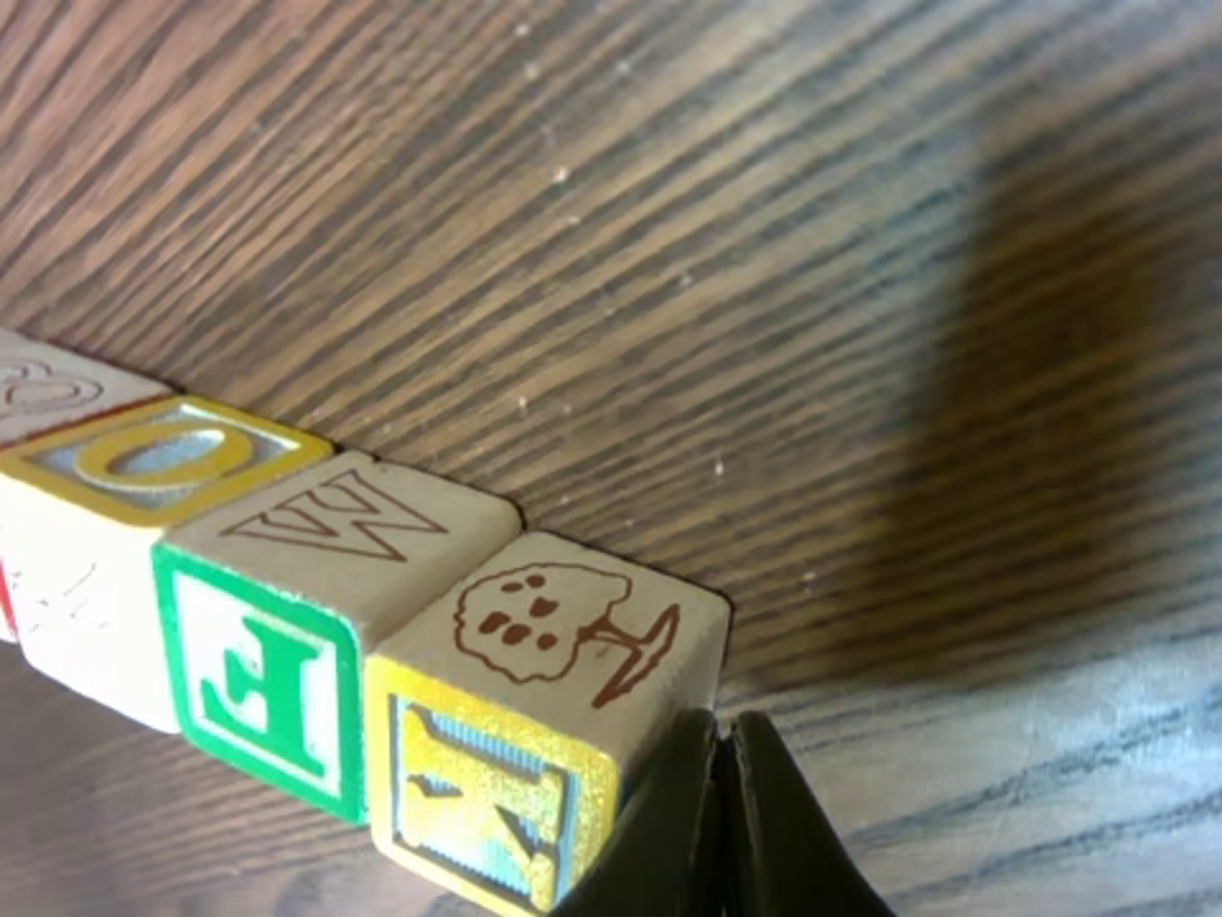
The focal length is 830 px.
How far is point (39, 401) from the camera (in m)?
0.115
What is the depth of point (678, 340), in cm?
9.3
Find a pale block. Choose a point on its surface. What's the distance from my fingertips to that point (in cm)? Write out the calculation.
Where the fingertips would meet: at (713, 759), depth ~ 9.5 cm
Pale block: at (306, 569), depth ~ 9.0 cm
Forward = object depth - fingertip depth = 9.0 - 9.5 = -0.5 cm
Right of the fingertips ~ -4.5 cm
Down from the fingertips ~ -2.2 cm
Straight-line distance = sqrt(forward**2 + right**2 + down**2) = sqrt((-0.5)**2 + (-4.5)**2 + (-2.2)**2) = 5.0 cm
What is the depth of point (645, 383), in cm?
9.7
